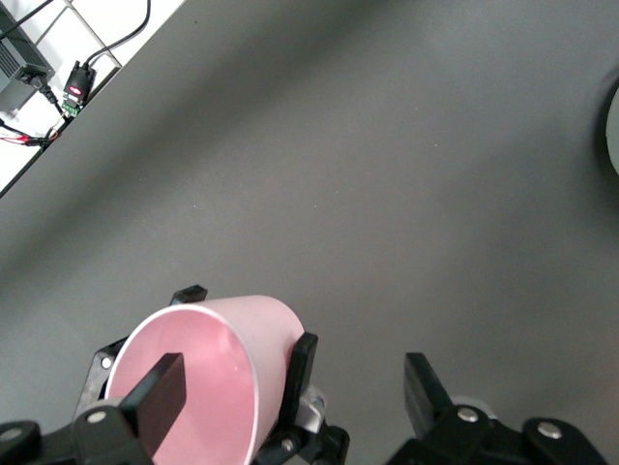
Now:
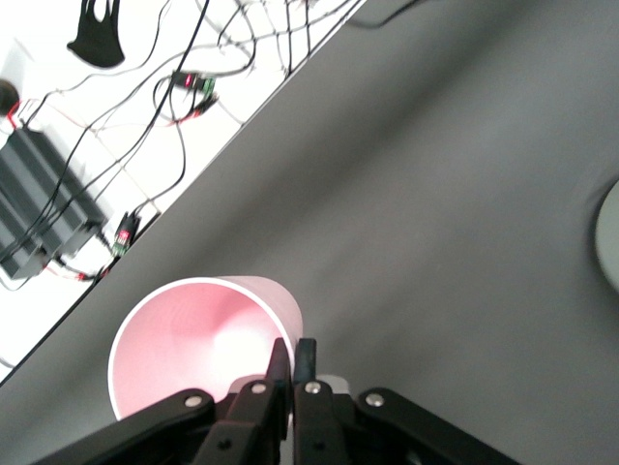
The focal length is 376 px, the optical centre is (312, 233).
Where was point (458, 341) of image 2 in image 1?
[446, 225]
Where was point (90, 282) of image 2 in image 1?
[36, 147]
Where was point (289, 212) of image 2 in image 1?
[275, 72]
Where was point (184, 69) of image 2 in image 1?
out of view
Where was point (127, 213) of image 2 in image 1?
[78, 63]
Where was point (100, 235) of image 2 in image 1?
[45, 89]
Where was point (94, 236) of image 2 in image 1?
[37, 91]
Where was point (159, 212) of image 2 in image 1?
[118, 66]
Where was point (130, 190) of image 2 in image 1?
[80, 34]
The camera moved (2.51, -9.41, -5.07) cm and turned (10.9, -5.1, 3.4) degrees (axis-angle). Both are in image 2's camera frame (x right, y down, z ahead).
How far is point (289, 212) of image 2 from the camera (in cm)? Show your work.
Same point in image 1: (275, 72)
Lens distortion: small
Corrected for the turn = (275, 72) rotated by (-10.9, 5.1, -3.4) degrees = (303, 153)
Parallax in y = 153 − 212 = -59 px
Pixels from centre = 153 − 233 = -80 px
Depth = (focal length × move down − pixels from centre × move ahead) / parallax = (376 × (-9.41) − (-80) × (-5.07)) / (-59) = (-3538.16 − 405.6) / (-59) = -3943.76 / (-59) = 66.8 cm
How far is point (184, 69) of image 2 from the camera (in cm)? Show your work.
Same point in image 1: out of view, so can't triangulate
Estimated depth ≈ 68.3 cm
